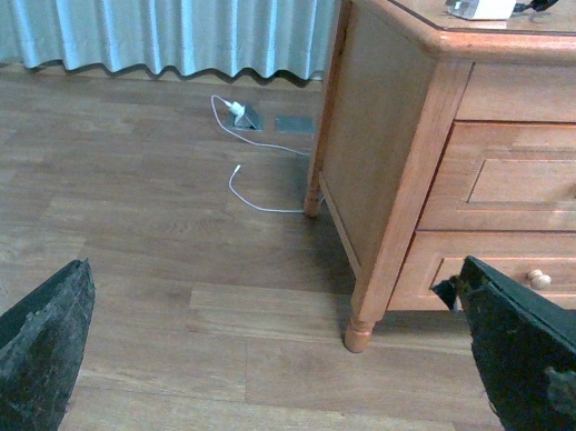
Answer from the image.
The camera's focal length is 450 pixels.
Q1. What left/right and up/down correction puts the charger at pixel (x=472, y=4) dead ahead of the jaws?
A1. 233 millimeters to the right and 11 millimeters up to line up with the charger at pixel (x=472, y=4).

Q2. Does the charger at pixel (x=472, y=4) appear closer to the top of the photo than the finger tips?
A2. Yes.

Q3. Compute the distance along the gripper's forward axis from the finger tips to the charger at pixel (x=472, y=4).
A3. It's 384 millimeters.

